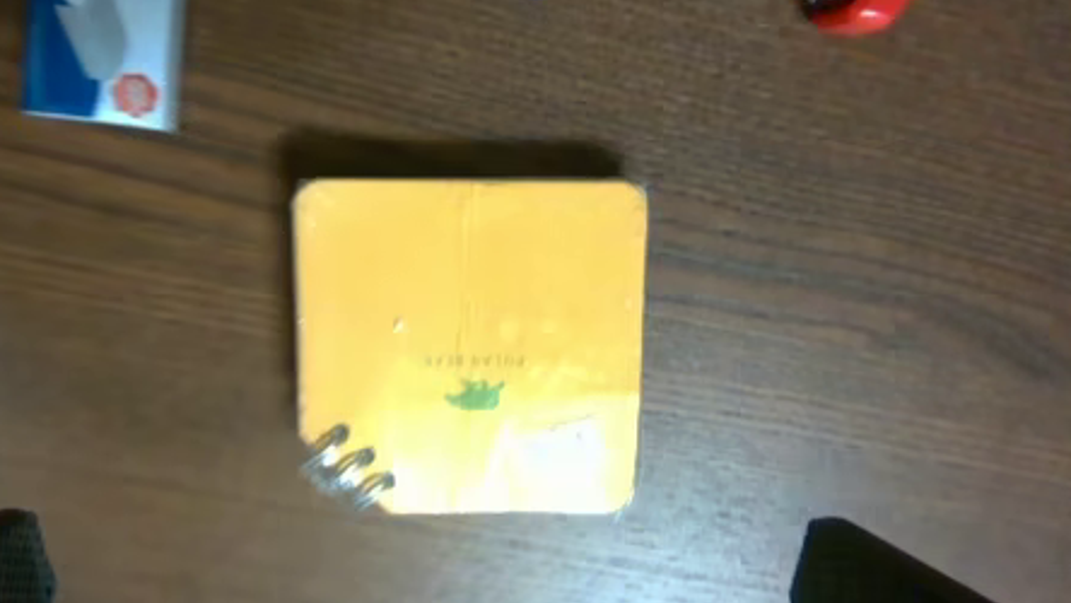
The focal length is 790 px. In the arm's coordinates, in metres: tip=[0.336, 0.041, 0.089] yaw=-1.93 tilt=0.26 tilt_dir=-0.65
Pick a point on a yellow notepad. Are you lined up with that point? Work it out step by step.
Yellow notepad: pixel (471, 278)
Where the gripper would land: (397, 347)
Offset right in the picture ≈ 0.016 m
Offset up in the picture ≈ 0.016 m
Picture right, in the arm's axes = (cos(yaw), sin(yaw)) = (cos(-1.93), sin(-1.93)) = (-0.352, -0.936)
Picture up, in the arm's axes = (-sin(yaw), cos(yaw)) = (0.936, -0.352)
Move = offset right × picture right + offset up × picture up = 0.016 × (-0.352, -0.936) + 0.016 × (0.936, -0.352) = (0.009, -0.021) m
New position = tip + move = (0.336, 0.041) + (0.009, -0.021) = (0.345, 0.020) m
Distance to move = √(0.009² + (-0.021)²) = 0.023 m
Lined up (within 0.02 m)? 0.023 ≥ 0.02, so no
